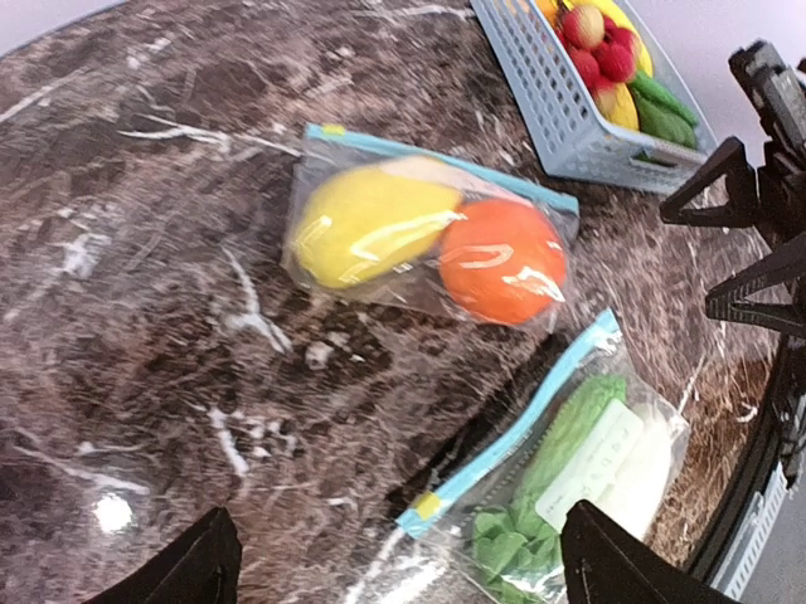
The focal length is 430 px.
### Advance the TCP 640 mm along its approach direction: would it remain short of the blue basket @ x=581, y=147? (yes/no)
No

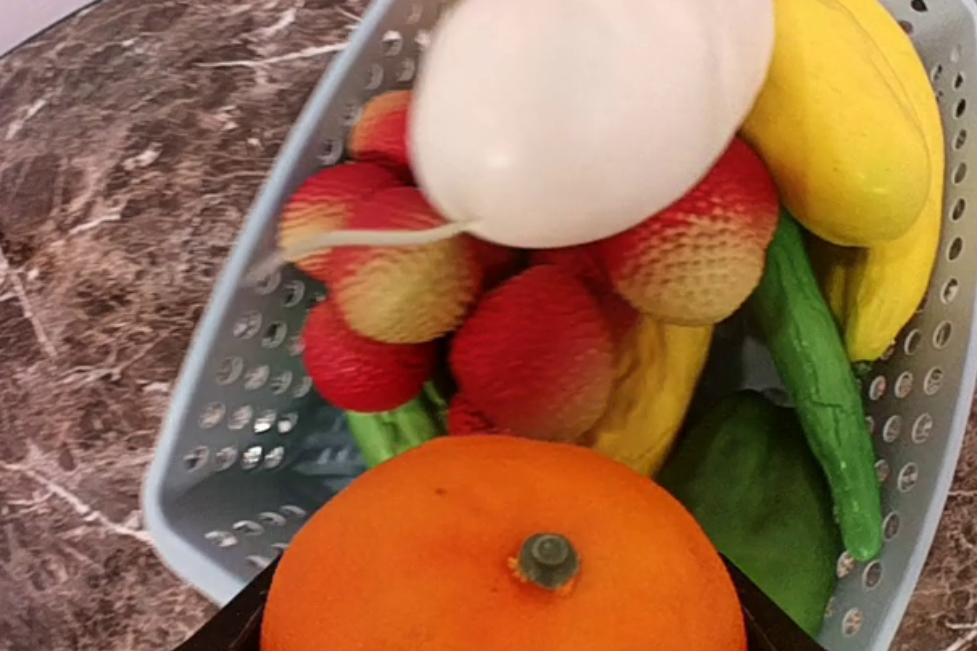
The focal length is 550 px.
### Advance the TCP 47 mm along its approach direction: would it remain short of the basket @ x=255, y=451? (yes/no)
Yes

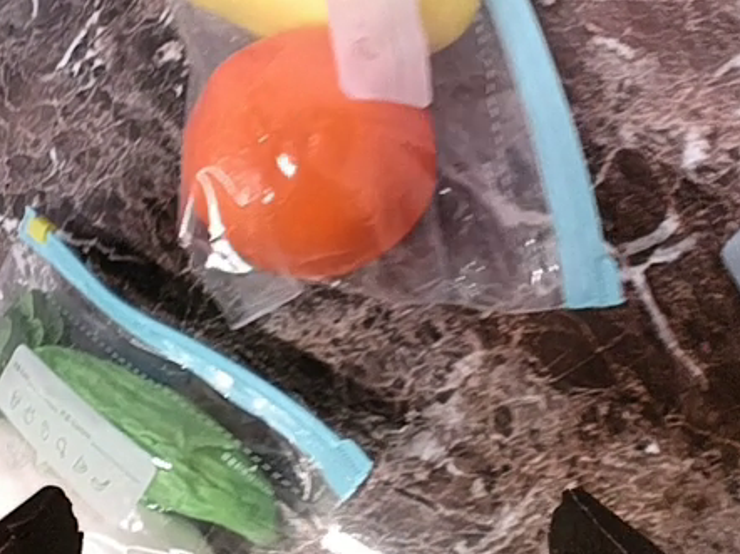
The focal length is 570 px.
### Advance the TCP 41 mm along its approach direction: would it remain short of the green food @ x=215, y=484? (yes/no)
Yes

